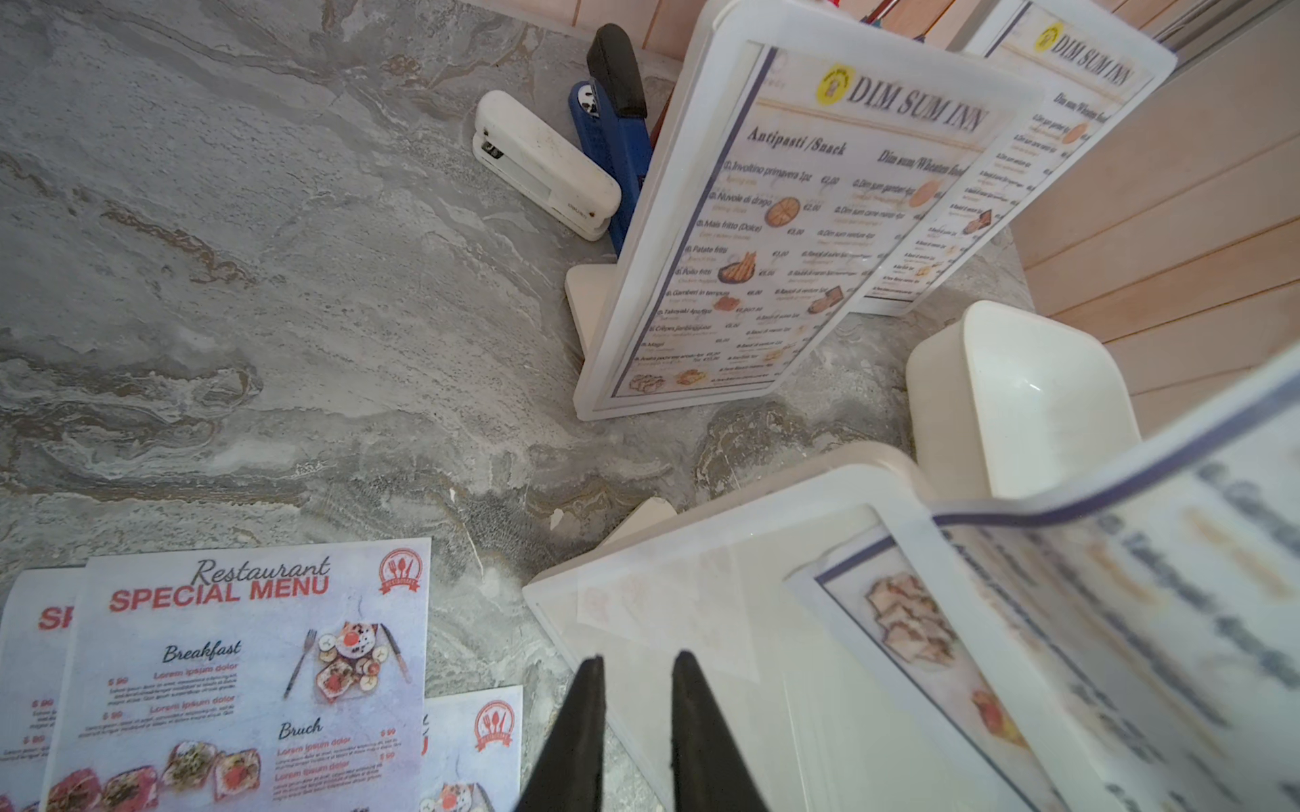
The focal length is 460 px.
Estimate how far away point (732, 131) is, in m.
0.156
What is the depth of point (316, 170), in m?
0.276
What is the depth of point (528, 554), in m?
0.269
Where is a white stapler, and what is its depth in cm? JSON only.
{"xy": [521, 147], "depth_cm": 29.5}
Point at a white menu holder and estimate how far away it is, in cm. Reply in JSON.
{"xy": [828, 122], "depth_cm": 16.5}
